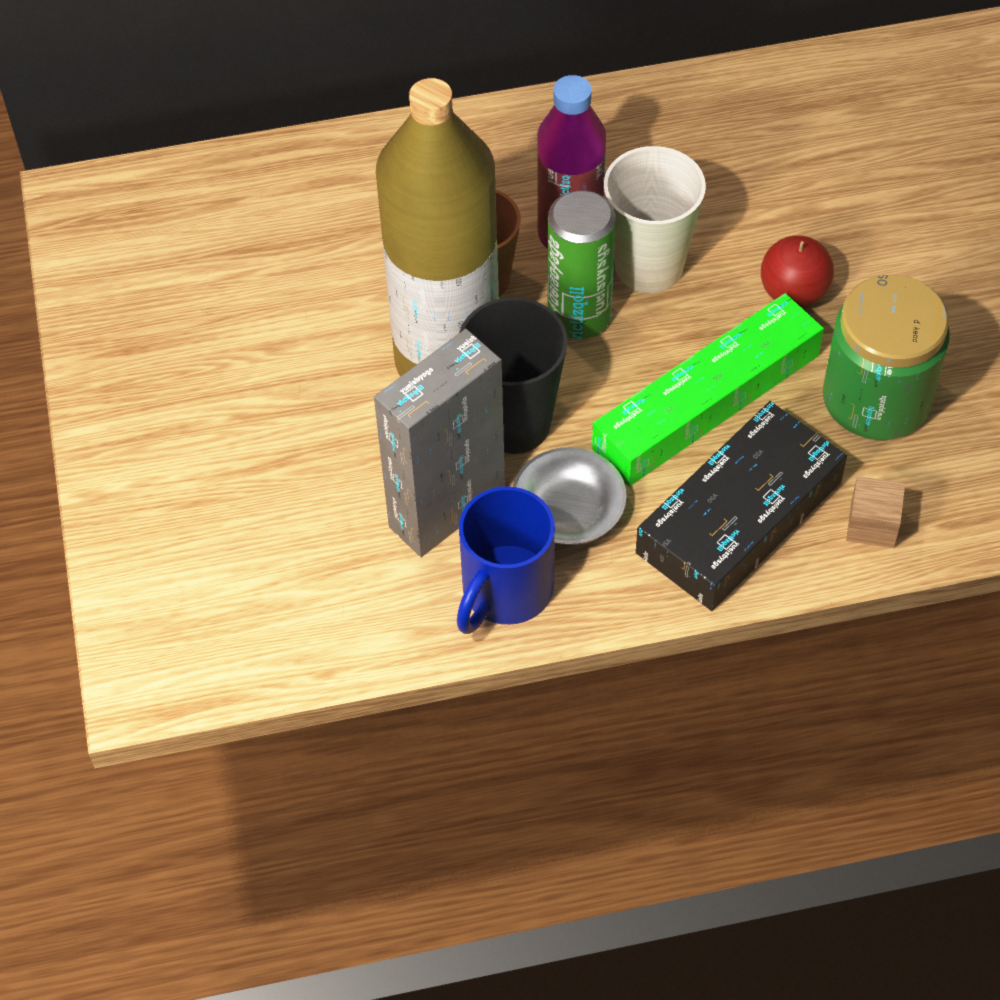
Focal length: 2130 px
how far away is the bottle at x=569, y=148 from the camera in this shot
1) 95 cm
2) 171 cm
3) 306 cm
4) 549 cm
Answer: 2
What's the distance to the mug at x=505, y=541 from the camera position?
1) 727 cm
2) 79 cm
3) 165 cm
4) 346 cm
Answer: 3
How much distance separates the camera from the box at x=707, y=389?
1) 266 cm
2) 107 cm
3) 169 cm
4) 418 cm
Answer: 3
